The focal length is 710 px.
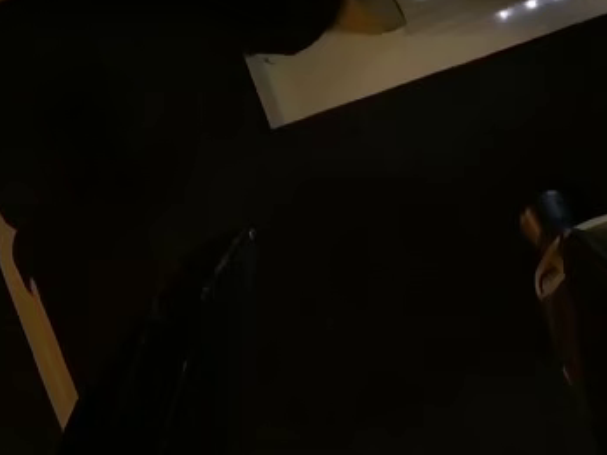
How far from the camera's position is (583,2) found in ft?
1.880

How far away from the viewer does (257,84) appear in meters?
0.648

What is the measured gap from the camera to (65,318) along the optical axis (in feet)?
2.401

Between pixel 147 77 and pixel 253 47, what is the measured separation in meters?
0.106

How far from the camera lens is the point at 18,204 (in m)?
0.723

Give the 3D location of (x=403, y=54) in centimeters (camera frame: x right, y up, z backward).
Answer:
(8.9, 15.3, -61.4)

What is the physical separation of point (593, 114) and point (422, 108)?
14.8 cm

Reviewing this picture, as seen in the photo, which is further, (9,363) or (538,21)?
(9,363)

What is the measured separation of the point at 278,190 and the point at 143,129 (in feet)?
0.461

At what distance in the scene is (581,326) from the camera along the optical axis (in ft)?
0.334

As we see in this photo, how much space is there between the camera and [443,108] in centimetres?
61.4

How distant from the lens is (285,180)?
656mm

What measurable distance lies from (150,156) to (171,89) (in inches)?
2.58

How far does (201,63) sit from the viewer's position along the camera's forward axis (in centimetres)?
65.7

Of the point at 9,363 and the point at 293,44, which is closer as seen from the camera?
the point at 293,44

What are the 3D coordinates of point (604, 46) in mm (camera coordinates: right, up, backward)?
(257, 155, -576)

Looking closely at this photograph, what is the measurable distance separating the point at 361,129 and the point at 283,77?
86 mm

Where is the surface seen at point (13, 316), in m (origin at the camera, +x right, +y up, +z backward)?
(-0.287, -0.087, -0.746)

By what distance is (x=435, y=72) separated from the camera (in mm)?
610

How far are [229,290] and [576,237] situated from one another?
0.051 m
